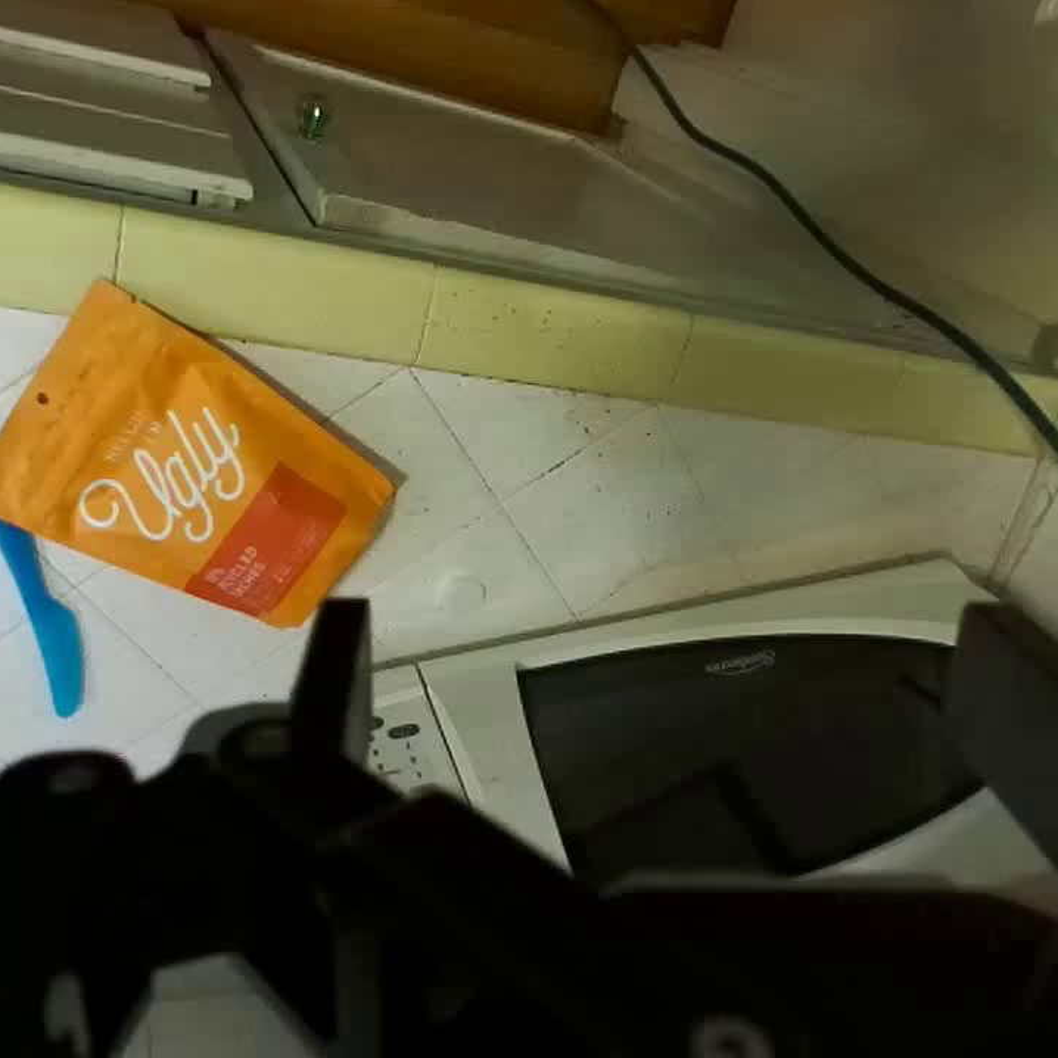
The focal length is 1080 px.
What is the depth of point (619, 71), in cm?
146.7
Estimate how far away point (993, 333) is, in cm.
79.3
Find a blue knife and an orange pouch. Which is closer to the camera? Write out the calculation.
Blue knife: at (40, 616), depth: about 59.3 cm
Orange pouch: at (187, 469), depth: about 52.0 cm
Compare the depths: 52.0 < 59.3
Closer: orange pouch
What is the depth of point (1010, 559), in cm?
80.2
